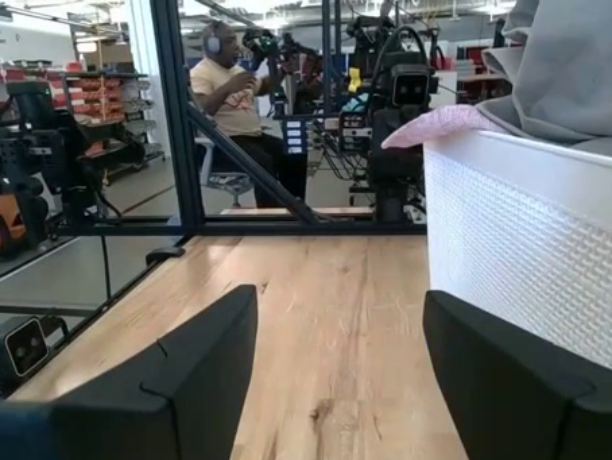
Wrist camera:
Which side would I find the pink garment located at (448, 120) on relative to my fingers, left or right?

Right.

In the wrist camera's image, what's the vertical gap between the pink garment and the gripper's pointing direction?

1.3 inches up.

